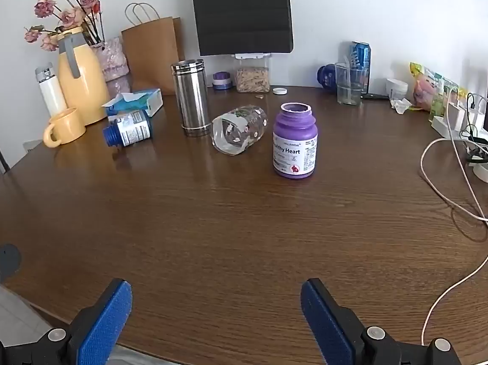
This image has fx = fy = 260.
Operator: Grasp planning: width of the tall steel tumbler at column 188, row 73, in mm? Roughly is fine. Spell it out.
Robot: Fifty-eight millimetres
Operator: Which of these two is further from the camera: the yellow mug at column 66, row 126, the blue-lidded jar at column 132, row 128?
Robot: The yellow mug
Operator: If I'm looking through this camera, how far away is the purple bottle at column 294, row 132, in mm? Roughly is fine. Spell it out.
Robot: Three hundred fourteen millimetres
